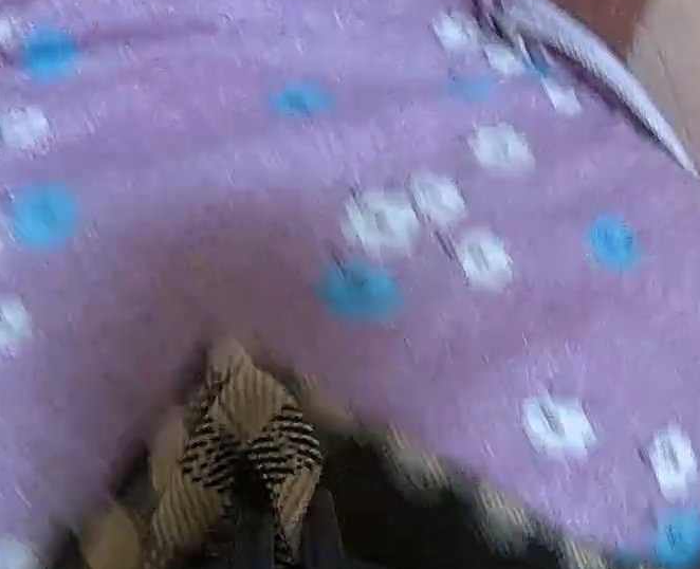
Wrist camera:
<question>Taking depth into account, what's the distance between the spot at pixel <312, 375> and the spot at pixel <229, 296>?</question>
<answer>Looks like 3.7 centimetres.</answer>
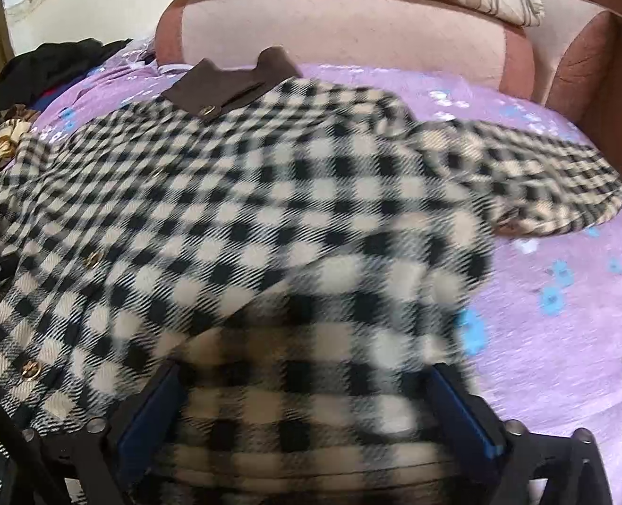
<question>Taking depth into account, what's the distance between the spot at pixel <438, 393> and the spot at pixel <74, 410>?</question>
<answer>Looks like 15.8 centimetres.</answer>
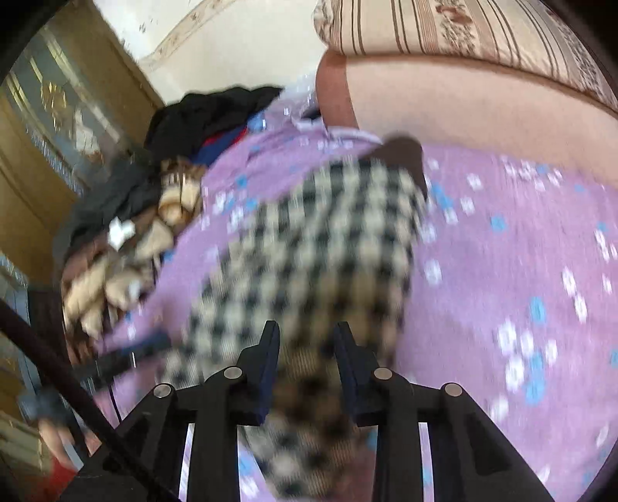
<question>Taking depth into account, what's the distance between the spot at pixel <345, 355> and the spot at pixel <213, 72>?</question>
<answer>Looks like 106.9 centimetres.</answer>
